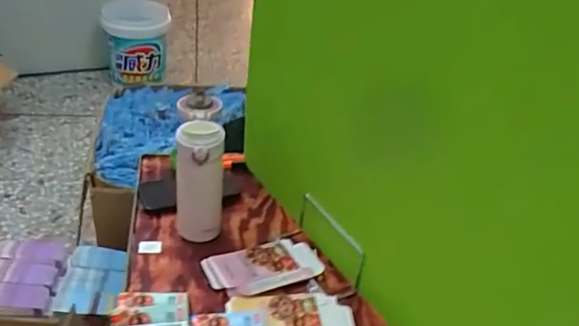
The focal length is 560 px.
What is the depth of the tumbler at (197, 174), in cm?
81.1
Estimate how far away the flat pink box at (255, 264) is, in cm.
82.3
